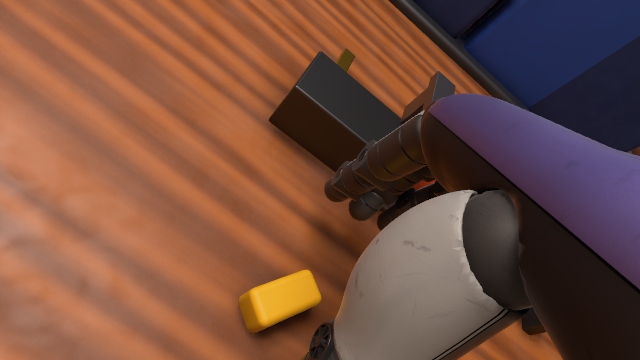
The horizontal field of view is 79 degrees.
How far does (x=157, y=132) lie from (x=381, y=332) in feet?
0.895

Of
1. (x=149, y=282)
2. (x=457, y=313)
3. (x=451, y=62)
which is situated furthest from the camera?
(x=451, y=62)

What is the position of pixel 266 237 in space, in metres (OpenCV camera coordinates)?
(-0.047, 0.051, 0.346)

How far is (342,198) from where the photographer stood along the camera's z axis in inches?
13.25

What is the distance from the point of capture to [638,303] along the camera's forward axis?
3.02 inches

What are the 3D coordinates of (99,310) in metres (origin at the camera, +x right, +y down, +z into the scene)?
(-0.142, 0.084, 0.251)

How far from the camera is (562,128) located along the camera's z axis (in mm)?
131

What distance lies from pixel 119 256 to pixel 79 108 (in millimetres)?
125

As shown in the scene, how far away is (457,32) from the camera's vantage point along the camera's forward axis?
77.3 centimetres

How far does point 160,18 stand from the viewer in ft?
1.311

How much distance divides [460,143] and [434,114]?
1.46 inches

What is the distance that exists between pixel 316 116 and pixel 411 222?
26.8cm

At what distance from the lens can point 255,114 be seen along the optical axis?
1.343 feet

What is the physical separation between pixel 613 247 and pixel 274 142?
1.127 ft

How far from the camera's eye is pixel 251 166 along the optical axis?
374 millimetres

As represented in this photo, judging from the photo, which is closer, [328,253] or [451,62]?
[328,253]

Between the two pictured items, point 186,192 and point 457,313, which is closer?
point 457,313

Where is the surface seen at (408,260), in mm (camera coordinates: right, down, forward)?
(29, 27, 129)

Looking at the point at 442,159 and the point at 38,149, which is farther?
the point at 38,149

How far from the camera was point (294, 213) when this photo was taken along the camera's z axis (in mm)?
376

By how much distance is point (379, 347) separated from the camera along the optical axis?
0.139 meters

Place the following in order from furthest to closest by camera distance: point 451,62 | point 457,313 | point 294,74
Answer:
point 451,62 → point 294,74 → point 457,313

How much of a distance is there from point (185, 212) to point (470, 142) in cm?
23.7
